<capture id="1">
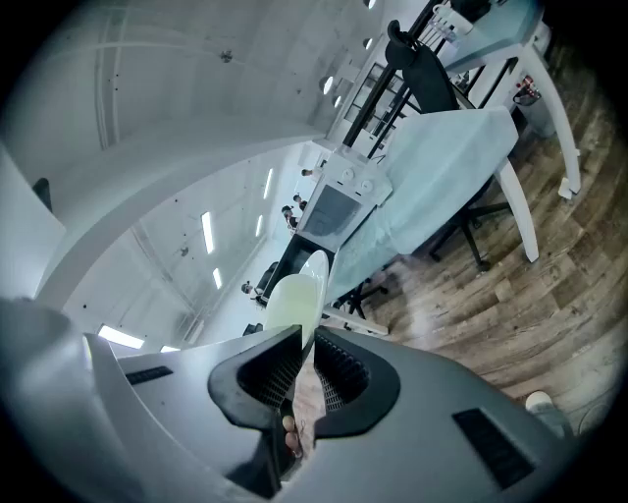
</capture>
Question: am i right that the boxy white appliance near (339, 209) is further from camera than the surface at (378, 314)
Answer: Nope.

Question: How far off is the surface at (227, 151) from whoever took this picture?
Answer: 1.40 meters.

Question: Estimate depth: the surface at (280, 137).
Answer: 2.45 meters.

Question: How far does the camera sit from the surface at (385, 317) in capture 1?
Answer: 1.16 meters.

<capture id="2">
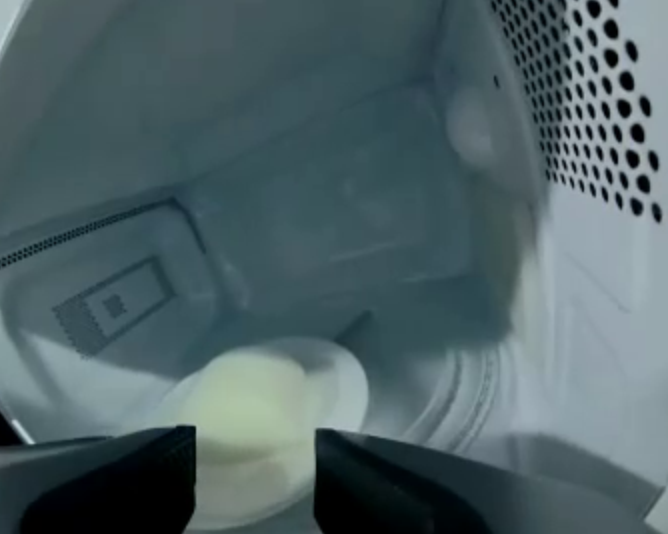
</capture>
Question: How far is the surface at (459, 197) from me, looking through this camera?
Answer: 0.26 meters.

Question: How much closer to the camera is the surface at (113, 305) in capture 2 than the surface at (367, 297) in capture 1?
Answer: 1.19 meters.

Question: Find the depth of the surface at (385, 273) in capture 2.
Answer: 0.31 meters.

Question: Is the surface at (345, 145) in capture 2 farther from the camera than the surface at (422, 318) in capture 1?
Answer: Nope.

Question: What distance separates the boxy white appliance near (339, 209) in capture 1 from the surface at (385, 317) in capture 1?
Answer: 1.07 meters.

